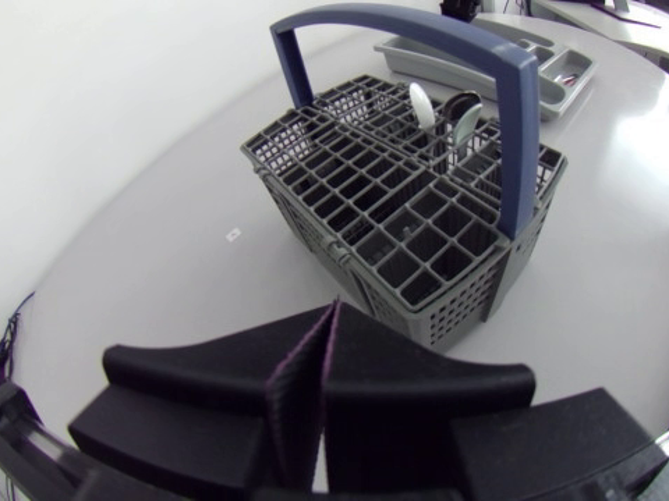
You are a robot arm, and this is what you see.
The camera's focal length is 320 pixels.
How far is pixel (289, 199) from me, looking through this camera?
20.4 cm
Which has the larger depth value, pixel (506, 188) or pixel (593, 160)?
pixel (593, 160)
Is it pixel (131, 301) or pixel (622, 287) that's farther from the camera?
pixel (131, 301)
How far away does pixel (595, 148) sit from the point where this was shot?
29.3 cm
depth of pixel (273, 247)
34.4 cm
